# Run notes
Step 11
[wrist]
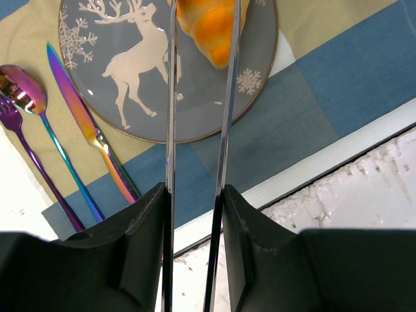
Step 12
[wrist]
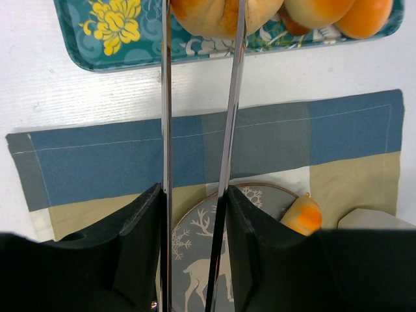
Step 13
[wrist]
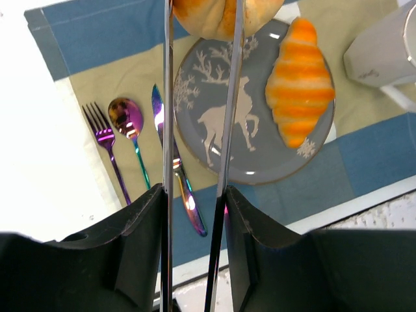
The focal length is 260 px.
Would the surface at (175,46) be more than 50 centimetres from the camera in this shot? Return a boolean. false
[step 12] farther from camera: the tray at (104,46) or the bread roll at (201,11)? tray
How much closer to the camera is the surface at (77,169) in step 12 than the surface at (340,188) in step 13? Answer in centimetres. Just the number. 9.6
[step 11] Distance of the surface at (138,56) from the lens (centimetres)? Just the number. 25.9
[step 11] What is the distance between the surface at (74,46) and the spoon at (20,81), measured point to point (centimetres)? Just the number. 6.6
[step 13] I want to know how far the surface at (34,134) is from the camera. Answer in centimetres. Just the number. 32.2
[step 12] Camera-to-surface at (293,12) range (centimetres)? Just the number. 23.5
